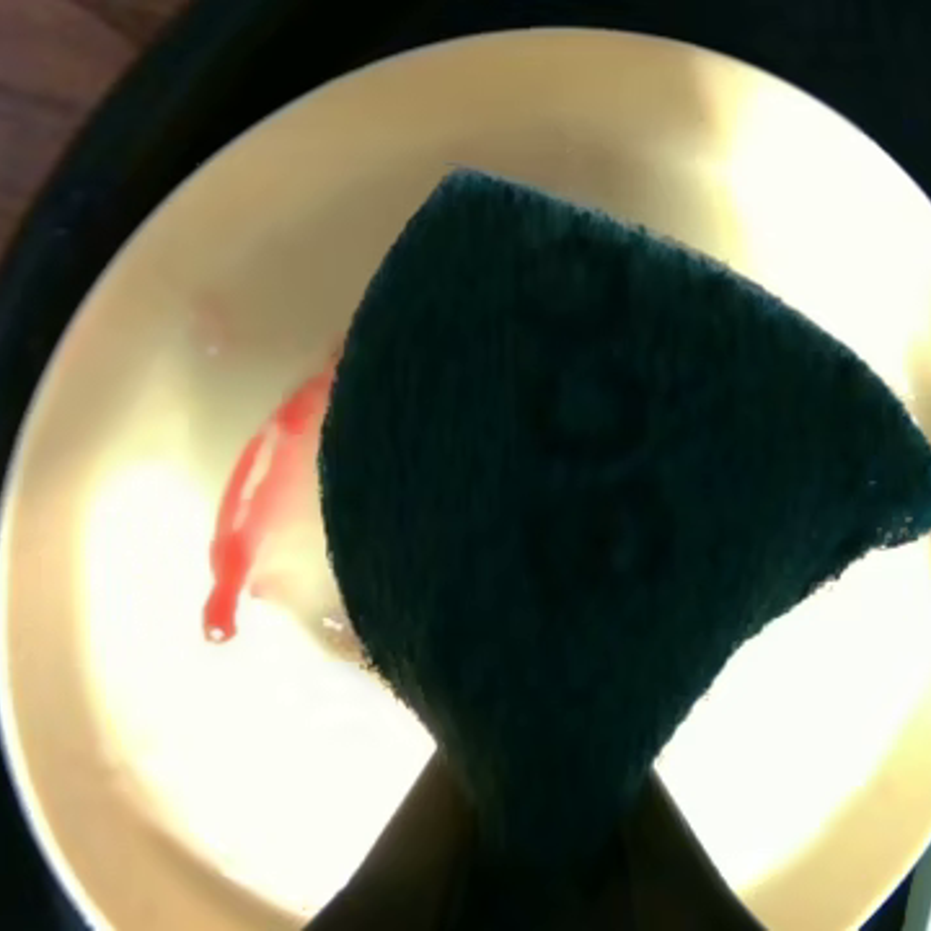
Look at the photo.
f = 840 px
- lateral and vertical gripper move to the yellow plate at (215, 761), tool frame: 5.6 cm left, 3.9 cm down
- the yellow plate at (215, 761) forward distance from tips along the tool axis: 3.8 cm
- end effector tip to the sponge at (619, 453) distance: 4.4 cm
